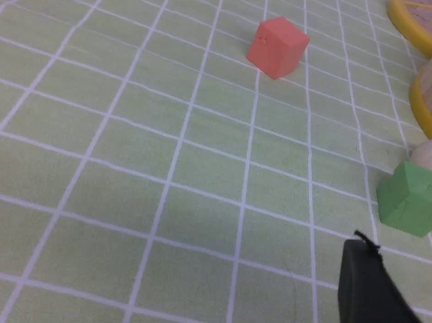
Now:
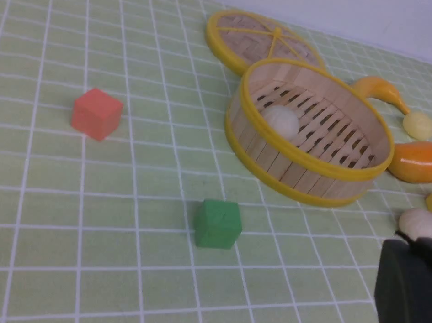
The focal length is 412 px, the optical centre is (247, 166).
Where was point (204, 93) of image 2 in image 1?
[387, 61]
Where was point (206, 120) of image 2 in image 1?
[389, 88]
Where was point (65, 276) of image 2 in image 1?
[227, 208]
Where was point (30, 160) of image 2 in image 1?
[201, 78]
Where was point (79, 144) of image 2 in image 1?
[253, 76]
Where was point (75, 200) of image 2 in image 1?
[245, 130]
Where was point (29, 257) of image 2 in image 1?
[190, 176]
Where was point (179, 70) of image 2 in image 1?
[360, 33]
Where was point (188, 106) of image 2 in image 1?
[369, 69]
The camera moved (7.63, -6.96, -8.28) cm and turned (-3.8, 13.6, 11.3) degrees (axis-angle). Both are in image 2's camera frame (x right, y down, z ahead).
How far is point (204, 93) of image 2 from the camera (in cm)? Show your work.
In image 1: (387, 61)
Lens distortion: small
With the camera's turn undone = (387, 61) rotated by (3.8, -13.6, -11.3) degrees = (262, 21)
Parallax in y = 21 - 93 = -72 px
Pixels from centre = 21 - 166 = -145 px
Depth = (focal length · move down - pixels from centre · move ahead) / parallax = (412 · (-6.96) - (-145) · (-8.28)) / (-72) = (-2867.52 - 1200.6) / (-72) = -4068.12 / (-72) = 56.5 cm
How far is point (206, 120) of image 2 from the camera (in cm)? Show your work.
In image 1: (389, 88)
Lens distortion: small
With the camera's turn undone = (389, 88) rotated by (3.8, -13.6, -11.3) degrees = (268, 47)
Parallax in y = 47 - 120 = -73 px
Pixels from centre = 47 - 166 = -119 px
Depth = (focal length · move down - pixels from centre · move ahead) / parallax = (412 · (-6.96) - (-119) · (-8.28)) / (-73) = (-2867.52 - 985.32) / (-73) = -3852.84 / (-73) = 52.8 cm
